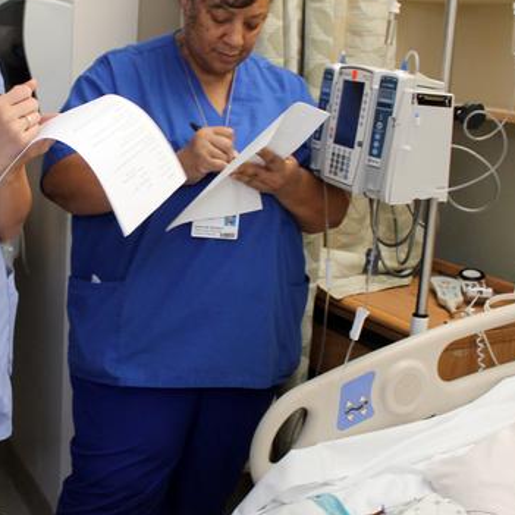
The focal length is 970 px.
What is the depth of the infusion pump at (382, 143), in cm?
172.8
